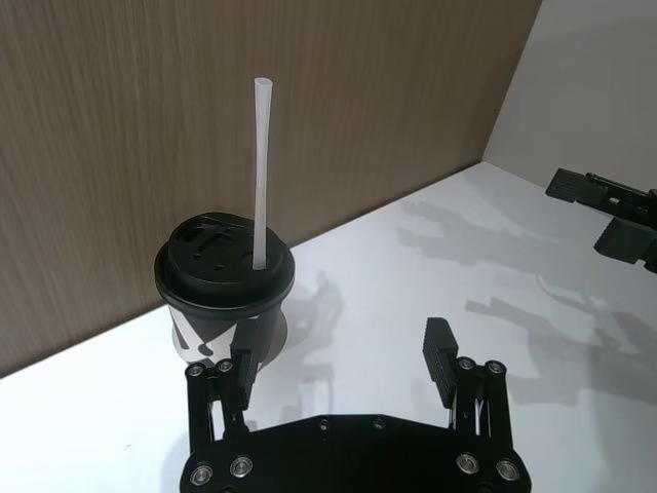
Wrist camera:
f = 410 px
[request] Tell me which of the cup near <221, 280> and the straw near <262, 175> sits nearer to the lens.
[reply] straw
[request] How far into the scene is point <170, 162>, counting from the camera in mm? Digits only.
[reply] 290
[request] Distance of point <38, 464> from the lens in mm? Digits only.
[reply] 241
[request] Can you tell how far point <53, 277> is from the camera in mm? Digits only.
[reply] 270
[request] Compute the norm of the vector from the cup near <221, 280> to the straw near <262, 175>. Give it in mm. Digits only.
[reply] 70
